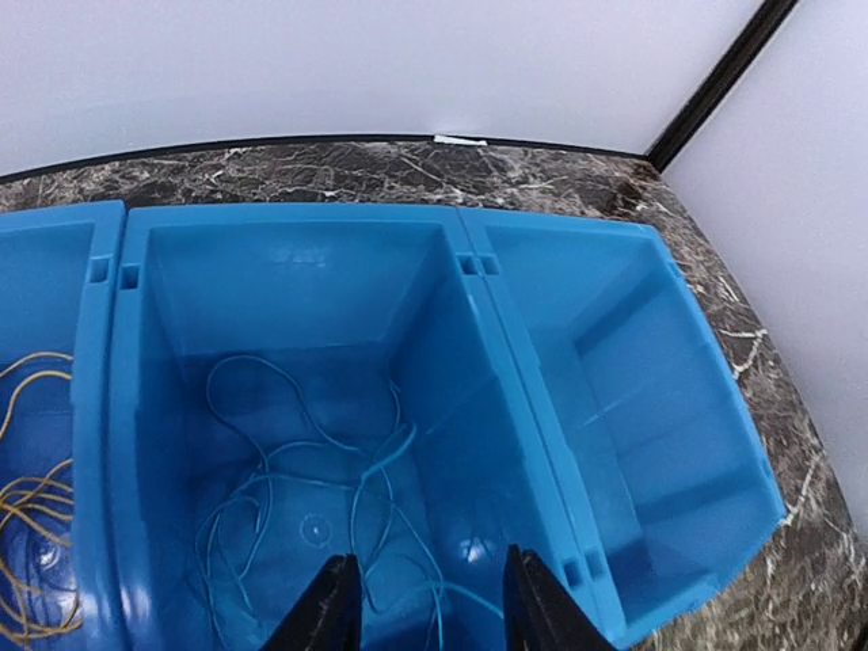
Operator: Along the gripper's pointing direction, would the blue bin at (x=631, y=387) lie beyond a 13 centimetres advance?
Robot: Yes
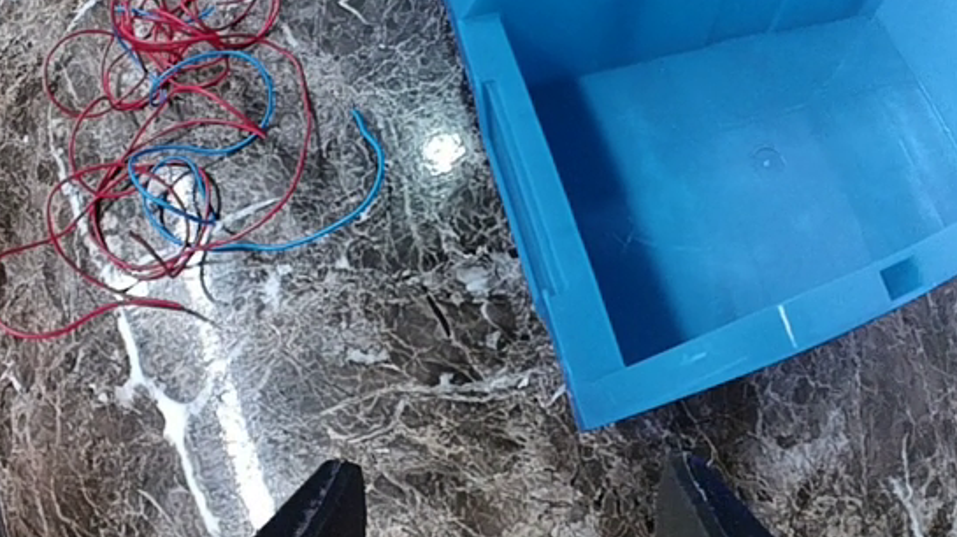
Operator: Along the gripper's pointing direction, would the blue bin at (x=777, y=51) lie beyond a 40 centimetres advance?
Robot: No
